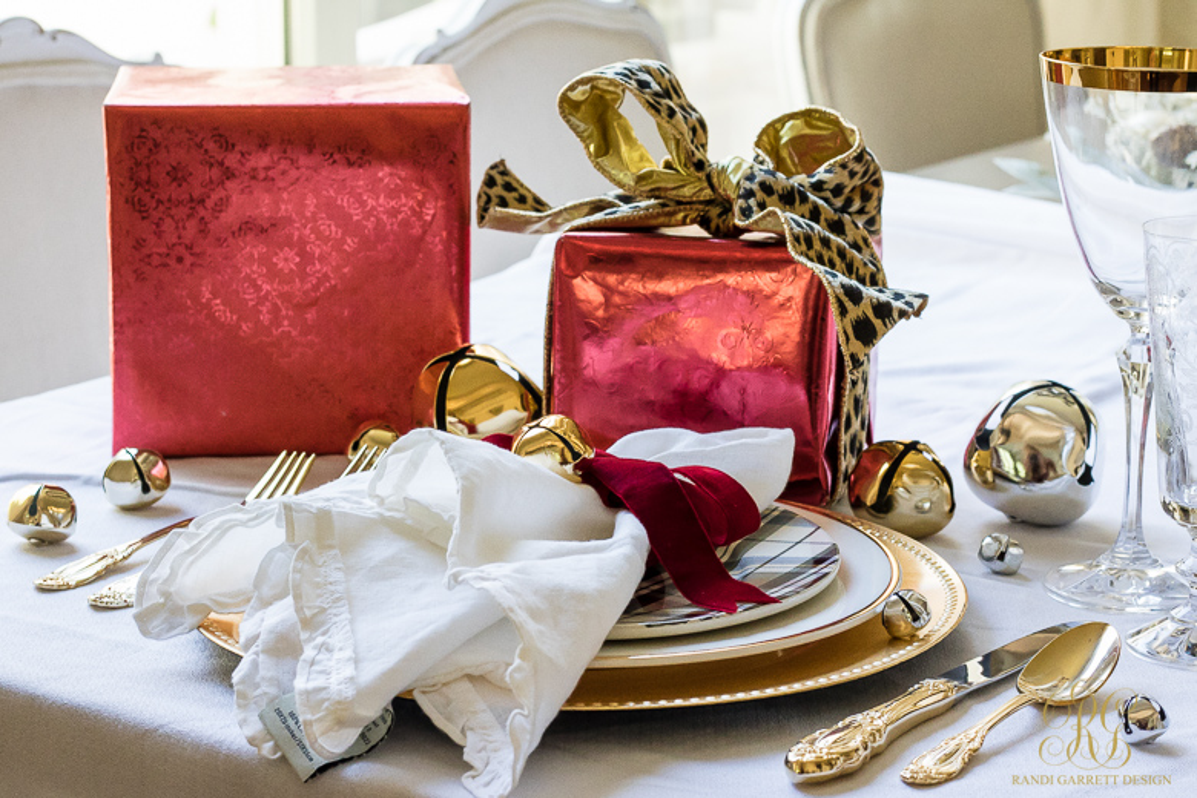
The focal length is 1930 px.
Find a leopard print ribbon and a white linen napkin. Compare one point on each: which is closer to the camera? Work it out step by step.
Leopard print ribbon: at (729, 201), depth ≈ 106.6 cm
White linen napkin: at (430, 590), depth ≈ 78.8 cm
Comparison: 78.8 < 106.6
Answer: white linen napkin
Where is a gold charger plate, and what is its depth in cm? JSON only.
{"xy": [758, 666], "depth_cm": 80.5}
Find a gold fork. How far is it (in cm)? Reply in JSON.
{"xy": [128, 585], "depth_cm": 90.7}
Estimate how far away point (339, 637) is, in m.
0.761
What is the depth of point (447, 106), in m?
1.115
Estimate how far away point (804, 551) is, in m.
0.881
